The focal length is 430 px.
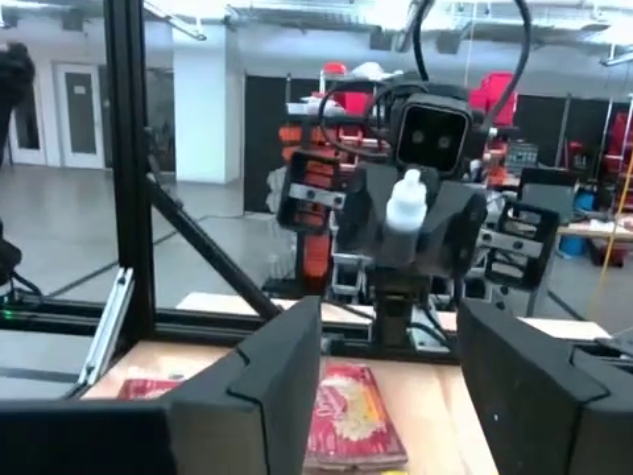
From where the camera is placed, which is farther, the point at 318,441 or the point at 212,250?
the point at 212,250

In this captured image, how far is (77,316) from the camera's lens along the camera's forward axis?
2.130 ft

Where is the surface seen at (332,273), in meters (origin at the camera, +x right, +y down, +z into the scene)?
(0.093, 0.194, 2.276)

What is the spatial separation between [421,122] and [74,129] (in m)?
5.26

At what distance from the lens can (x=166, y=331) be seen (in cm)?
61.3

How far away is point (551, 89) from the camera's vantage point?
4206mm

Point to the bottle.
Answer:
(409, 202)

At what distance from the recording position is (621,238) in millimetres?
1870

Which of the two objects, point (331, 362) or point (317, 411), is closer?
point (317, 411)

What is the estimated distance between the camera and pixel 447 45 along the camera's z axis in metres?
4.21

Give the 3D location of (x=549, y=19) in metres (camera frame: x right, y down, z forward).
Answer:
(2.305, -2.161, 4.029)

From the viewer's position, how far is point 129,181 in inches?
22.07

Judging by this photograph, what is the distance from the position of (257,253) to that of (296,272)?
0.78 meters

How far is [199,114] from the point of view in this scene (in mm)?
4663

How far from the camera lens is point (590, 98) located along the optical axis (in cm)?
413.0

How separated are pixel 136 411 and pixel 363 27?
4.87 meters

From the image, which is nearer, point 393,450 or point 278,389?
point 278,389

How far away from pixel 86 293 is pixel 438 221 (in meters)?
3.00
